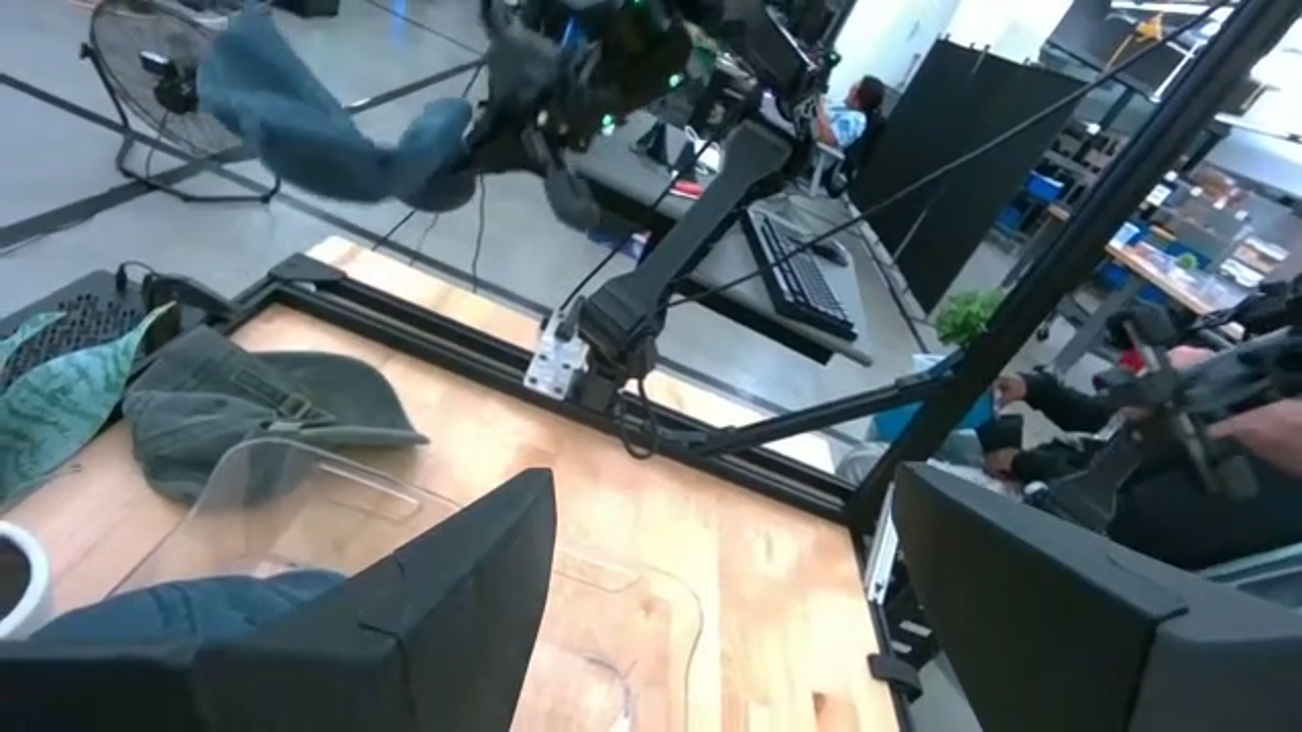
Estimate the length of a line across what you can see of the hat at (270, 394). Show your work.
Physical span ~ 20.0 cm
Edge pixels: (133, 429), (372, 369)
Apparent span = sqrt((372 - 133)**2 + (429 - 369)**2) = 246 px
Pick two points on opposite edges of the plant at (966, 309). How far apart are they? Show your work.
Physical span ~ 15.2 cm
Edge pixels: (946, 342), (979, 290)
Apparent span = sqrt((979 - 946)**2 + (342 - 290)**2) = 62 px
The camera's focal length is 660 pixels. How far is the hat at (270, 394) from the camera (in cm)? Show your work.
Distance = focal length * physical span / apparent span = 660 * 20.0 / 246 = 53.7 cm
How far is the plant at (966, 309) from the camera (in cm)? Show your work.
Distance = focal length * physical span / apparent span = 660 * 15.2 / 62 = 161.8 cm
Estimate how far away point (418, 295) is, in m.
0.821
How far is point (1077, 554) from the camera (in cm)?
7.1
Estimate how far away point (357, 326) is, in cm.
72.1
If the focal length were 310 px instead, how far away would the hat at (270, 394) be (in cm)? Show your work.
Distance = focal length * physical span / apparent span = 310 * 20.0 / 246 = 25.2 cm
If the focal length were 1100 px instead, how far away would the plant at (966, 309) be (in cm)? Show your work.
Distance = focal length * physical span / apparent span = 1100 * 15.2 / 62 = 269.7 cm
